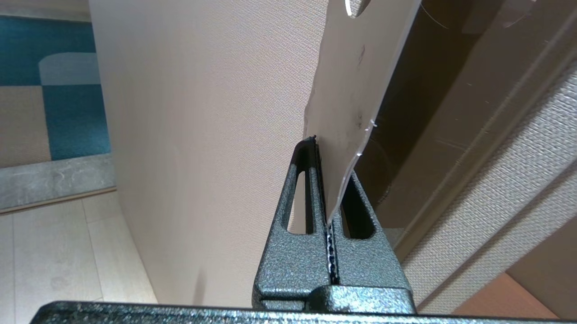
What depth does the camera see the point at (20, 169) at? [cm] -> 112.8 cm
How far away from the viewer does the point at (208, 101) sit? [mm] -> 295 mm
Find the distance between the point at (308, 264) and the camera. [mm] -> 74 mm
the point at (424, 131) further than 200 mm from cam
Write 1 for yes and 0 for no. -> 0
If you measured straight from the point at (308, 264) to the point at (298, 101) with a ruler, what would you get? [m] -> 0.128 m
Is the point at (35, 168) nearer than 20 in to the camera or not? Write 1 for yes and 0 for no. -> 0
